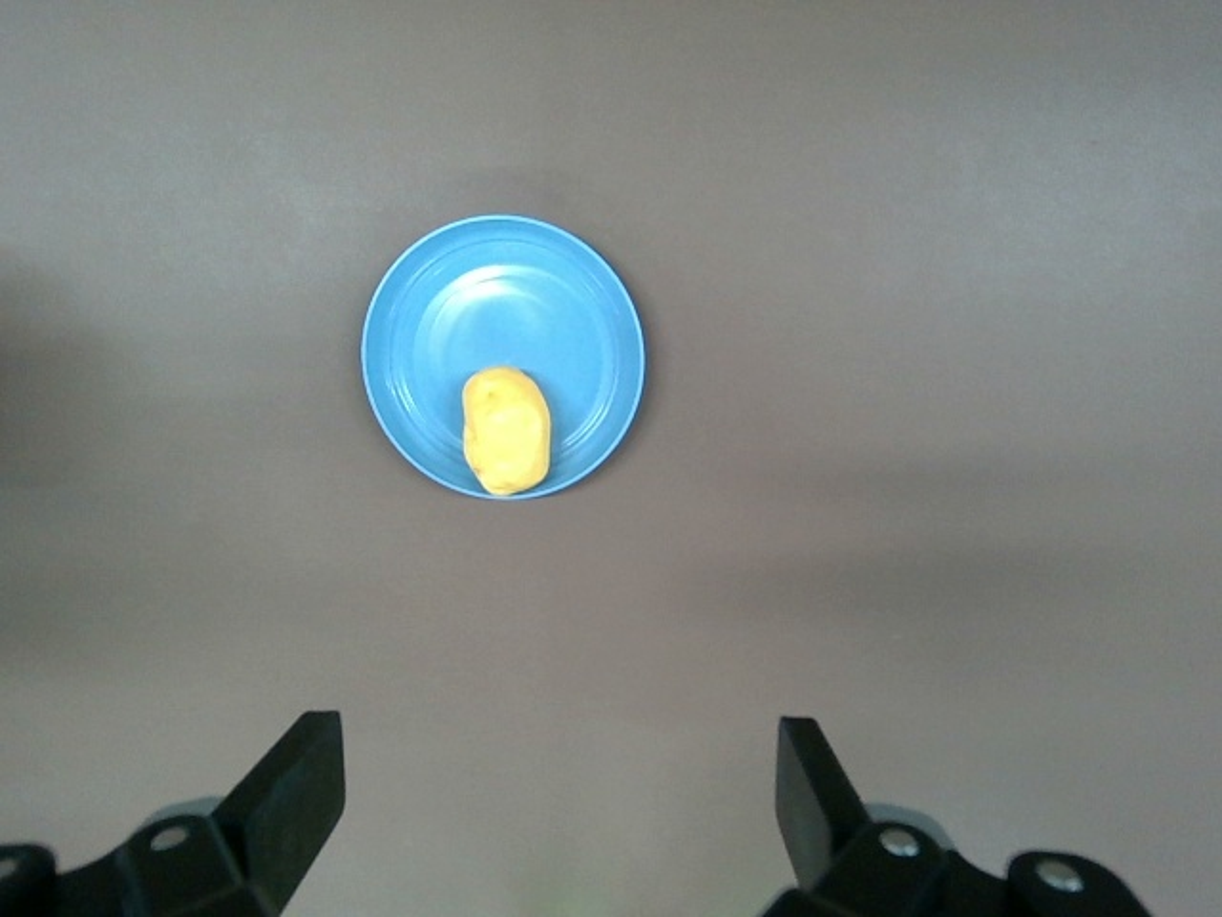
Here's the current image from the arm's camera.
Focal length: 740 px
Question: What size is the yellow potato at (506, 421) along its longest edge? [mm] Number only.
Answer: 88

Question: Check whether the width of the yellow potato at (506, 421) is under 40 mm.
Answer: no

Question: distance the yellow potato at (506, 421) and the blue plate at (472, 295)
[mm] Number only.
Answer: 103

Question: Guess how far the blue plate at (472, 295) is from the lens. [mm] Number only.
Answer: 531

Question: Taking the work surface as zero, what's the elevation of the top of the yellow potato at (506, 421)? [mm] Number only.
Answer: 57

